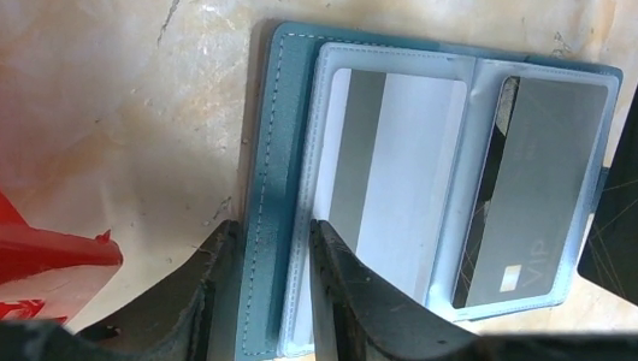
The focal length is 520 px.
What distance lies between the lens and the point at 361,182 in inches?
6.38

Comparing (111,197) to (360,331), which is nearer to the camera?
(360,331)

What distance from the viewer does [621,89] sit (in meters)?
0.227

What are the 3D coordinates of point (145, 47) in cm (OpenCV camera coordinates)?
(-4.3, -3.3, 12.4)

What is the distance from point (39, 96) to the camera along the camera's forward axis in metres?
0.115

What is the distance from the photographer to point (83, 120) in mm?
122

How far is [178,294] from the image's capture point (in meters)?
0.088

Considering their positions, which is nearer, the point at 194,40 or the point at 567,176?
the point at 194,40

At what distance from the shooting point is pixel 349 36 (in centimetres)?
14.9

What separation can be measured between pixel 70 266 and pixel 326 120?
3.36 inches

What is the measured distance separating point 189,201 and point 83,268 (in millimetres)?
56

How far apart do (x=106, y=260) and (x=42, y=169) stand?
4.0 centimetres

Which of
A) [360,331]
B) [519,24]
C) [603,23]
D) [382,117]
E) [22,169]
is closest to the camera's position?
[360,331]

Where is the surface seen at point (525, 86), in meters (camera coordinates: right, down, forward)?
(0.069, -0.032, 0.181)

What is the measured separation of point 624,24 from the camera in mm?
215

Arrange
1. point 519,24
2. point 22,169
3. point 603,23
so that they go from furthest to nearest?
point 603,23
point 519,24
point 22,169

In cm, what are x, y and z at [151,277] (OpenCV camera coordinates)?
(-4.7, 2.7, 14.3)

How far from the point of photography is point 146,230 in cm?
13.8

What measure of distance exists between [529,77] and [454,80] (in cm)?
3.1

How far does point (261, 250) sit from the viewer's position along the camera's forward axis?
6.08 inches

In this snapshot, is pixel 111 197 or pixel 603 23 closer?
pixel 111 197

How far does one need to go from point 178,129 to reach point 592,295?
0.735ft

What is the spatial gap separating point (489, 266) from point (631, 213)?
5.4 cm
